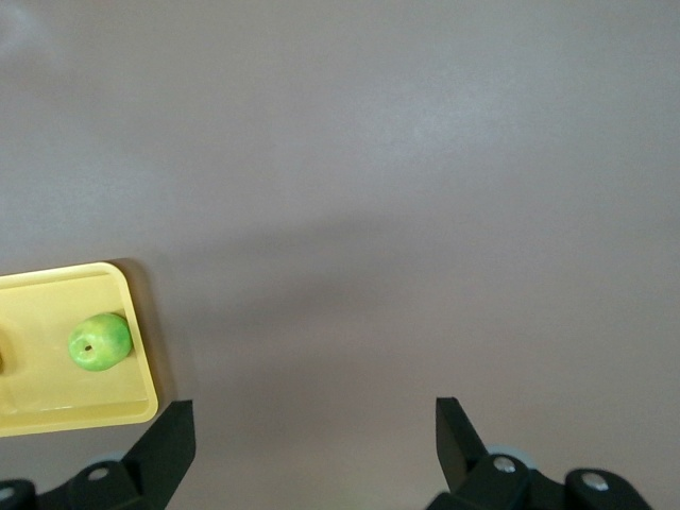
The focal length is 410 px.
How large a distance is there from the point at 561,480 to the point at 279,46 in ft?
2.532

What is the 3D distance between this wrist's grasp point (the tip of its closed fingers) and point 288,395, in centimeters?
51.8

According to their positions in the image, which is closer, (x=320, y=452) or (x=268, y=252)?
(x=268, y=252)

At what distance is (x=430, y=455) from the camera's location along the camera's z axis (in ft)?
2.140

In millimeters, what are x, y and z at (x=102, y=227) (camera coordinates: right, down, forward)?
(-362, -44, 617)

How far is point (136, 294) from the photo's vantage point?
0.636 meters

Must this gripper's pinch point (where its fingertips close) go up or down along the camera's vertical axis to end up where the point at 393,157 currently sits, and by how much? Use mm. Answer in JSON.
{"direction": "up", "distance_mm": 195}

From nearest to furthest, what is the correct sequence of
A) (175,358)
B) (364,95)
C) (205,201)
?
(364,95) → (205,201) → (175,358)

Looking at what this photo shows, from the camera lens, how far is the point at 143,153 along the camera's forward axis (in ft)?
1.931

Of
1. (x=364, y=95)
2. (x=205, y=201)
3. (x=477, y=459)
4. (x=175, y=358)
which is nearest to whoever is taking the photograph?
(x=477, y=459)

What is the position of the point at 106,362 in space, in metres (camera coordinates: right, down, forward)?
(-0.340, 0.153, 0.588)

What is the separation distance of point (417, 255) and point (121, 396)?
0.529m

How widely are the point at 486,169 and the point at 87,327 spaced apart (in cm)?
60.1

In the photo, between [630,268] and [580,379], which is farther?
[580,379]

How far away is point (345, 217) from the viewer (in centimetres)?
58.5

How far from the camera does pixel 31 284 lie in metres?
0.634

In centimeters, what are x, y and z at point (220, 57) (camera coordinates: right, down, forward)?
(-16.5, -27.0, 55.3)

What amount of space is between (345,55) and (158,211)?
34.6 centimetres

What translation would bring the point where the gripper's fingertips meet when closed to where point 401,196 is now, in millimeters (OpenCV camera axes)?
(92, -144, 409)

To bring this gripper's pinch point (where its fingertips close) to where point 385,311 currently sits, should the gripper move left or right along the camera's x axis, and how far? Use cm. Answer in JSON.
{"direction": "right", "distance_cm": 7.4}

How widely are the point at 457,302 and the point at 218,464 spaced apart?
48.1 centimetres

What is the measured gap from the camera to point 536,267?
57.8cm

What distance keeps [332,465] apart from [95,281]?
0.477 meters

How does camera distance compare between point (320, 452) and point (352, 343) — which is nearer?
point (352, 343)

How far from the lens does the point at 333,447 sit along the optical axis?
2.178 feet

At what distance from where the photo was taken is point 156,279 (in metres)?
0.627

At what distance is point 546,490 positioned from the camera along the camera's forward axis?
10.1 centimetres
